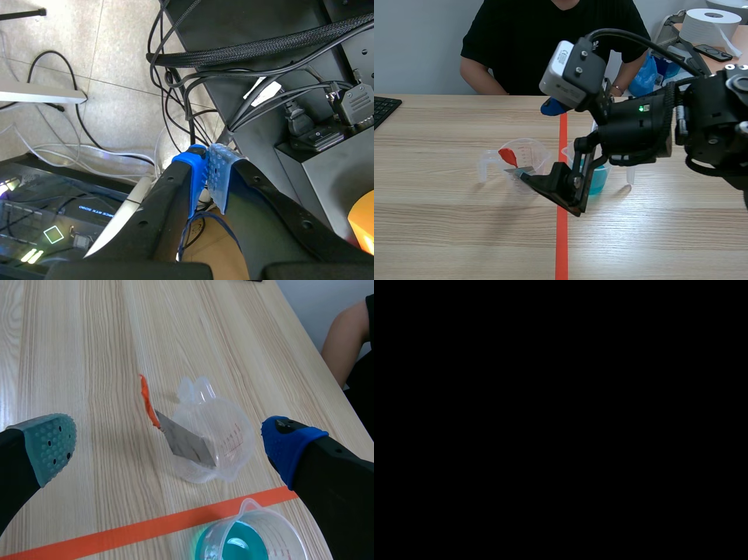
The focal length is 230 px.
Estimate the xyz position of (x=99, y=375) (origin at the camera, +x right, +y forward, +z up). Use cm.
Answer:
(-13.8, 34.5, 6.5)

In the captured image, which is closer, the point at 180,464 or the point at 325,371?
the point at 180,464

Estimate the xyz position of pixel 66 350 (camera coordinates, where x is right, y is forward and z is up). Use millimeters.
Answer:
(-193, 352, 106)

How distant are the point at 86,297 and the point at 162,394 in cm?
24.0

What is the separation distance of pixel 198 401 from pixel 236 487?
0.442ft

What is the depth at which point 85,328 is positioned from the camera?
38.0 cm

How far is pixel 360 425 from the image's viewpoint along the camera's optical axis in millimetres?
426

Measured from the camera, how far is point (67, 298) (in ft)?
1.32

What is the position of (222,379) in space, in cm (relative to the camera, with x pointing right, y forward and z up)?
(5.6, 39.8, 6.9)

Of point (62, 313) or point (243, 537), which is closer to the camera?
point (243, 537)

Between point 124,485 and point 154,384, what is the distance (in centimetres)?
16.1

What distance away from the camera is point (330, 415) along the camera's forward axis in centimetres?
42.0

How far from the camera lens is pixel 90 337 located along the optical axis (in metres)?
0.37

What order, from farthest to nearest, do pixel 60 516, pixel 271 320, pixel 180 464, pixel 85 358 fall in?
pixel 271 320 > pixel 85 358 > pixel 180 464 > pixel 60 516

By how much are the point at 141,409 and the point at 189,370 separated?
0.11m

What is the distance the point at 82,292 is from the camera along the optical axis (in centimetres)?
41.7

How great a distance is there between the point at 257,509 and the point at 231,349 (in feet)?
1.02

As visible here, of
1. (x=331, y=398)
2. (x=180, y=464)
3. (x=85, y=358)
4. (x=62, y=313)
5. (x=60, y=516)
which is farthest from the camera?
(x=331, y=398)

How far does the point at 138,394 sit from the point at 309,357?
37.2 centimetres

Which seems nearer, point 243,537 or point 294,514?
point 243,537

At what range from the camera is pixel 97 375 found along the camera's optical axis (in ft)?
1.13

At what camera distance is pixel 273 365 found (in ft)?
1.46

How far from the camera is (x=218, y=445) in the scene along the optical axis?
1.077ft
